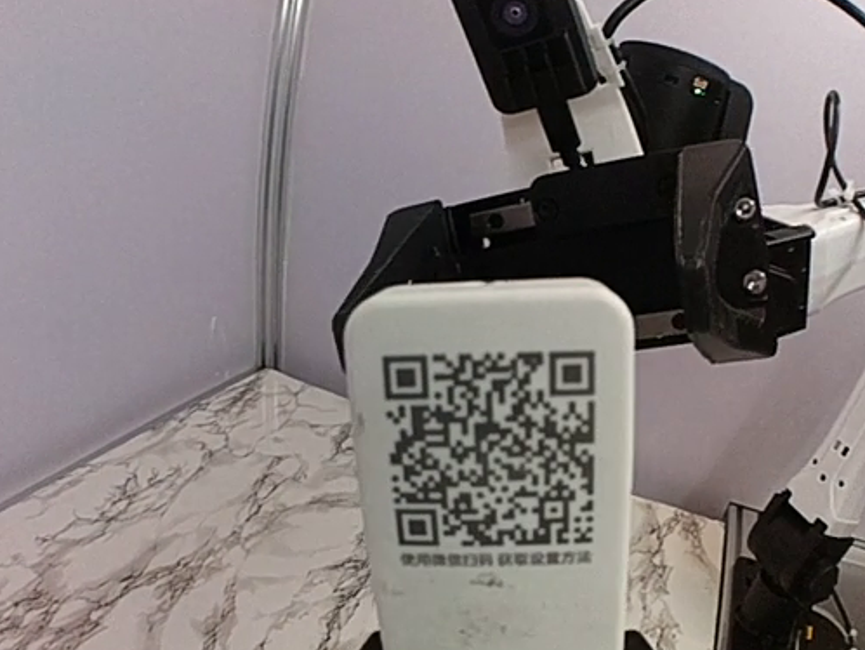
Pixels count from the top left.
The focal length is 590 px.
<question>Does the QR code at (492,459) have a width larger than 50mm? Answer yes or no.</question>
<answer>no</answer>
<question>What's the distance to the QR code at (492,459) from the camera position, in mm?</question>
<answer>71mm</answer>
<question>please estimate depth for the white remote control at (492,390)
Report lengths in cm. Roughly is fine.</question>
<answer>7cm</answer>
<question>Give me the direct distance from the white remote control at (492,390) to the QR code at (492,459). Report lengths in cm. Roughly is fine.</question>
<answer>1cm</answer>
